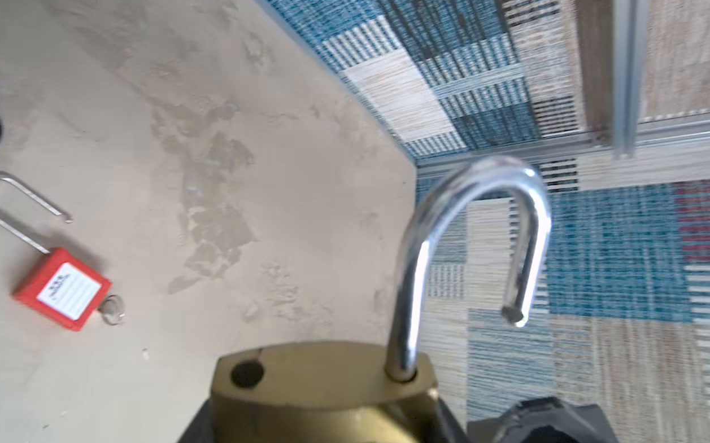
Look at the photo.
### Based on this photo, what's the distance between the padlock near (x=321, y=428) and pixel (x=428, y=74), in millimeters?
~630 millimeters.

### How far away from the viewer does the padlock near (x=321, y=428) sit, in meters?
~0.074 meters.

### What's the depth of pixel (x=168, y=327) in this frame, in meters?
~0.340 meters.

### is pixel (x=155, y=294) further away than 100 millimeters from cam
Yes.

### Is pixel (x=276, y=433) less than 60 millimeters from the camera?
No.

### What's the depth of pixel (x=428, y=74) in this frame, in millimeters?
~631 millimeters.

